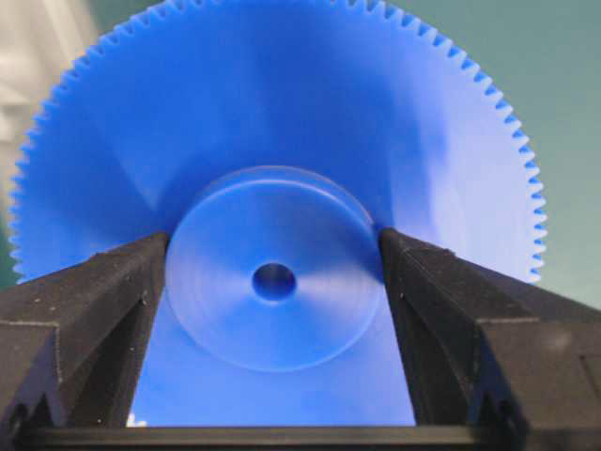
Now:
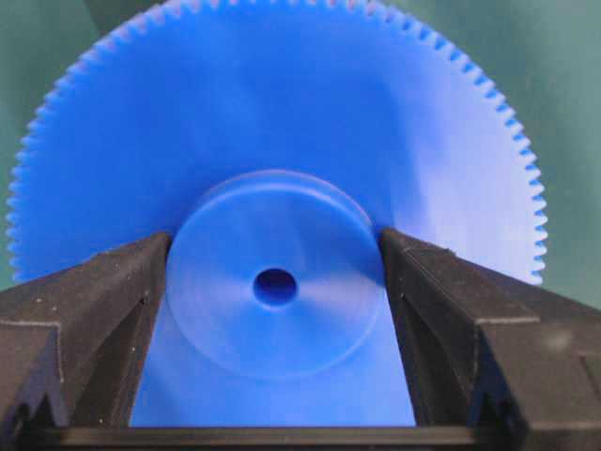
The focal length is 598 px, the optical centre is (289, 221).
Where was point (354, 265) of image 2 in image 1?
moved
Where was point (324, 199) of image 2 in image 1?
moved
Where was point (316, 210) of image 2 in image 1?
moved
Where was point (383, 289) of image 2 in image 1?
moved
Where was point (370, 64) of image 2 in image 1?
out of view
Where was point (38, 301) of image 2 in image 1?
on the gripper
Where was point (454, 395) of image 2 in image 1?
on the gripper
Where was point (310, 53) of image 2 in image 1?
out of view
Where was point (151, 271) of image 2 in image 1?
on the gripper
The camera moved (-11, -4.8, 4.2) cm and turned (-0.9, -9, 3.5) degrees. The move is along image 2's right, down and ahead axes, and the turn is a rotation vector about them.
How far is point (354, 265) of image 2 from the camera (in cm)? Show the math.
Same point in image 1: it moved, so can't triangulate
Depth ~ 15.7 cm
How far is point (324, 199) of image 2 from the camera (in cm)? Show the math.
Same point in image 1: it moved, so can't triangulate
Depth ~ 15.1 cm
